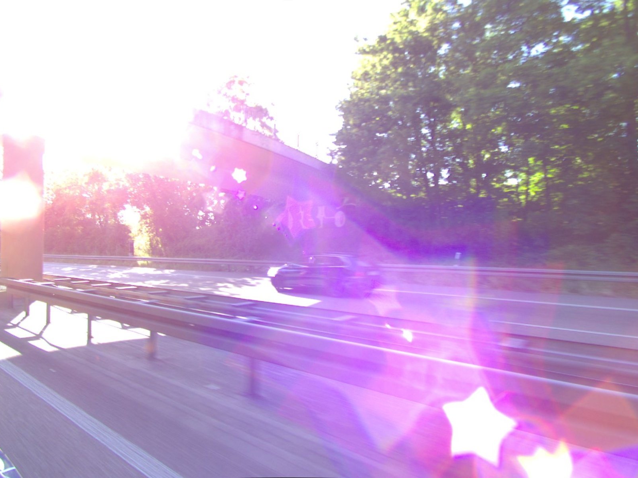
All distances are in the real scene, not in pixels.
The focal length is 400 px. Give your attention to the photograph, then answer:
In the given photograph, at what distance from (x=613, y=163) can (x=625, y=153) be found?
3.89 m

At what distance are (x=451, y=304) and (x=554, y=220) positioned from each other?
952 centimetres

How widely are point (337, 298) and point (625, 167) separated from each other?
1445cm

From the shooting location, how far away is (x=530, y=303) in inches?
457

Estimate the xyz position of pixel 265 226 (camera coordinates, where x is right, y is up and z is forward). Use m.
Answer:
(-3.85, 0.89, 28.36)

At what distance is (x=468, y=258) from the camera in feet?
65.3

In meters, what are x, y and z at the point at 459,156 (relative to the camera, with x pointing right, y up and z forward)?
(6.56, 3.78, 19.24)

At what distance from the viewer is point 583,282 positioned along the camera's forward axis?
13.7 m

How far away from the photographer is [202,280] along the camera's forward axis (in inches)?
771

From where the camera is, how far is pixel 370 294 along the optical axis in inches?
487

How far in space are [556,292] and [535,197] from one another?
10566 millimetres

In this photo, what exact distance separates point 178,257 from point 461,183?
921 inches

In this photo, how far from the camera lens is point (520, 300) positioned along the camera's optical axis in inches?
483

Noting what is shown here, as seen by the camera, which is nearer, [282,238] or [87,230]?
[282,238]

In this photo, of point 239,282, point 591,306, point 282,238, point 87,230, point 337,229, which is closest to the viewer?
point 591,306

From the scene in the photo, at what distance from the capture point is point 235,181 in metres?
20.2

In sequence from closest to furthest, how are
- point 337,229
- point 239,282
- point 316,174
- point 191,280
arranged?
point 239,282
point 191,280
point 316,174
point 337,229

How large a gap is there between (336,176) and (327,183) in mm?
3267

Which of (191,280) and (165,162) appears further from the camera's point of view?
(191,280)

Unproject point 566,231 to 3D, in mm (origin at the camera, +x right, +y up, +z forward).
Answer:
(11459, 340, 19364)

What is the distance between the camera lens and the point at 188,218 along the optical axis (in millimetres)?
35521

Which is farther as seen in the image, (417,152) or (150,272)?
(150,272)

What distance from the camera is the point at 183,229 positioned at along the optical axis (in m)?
39.3
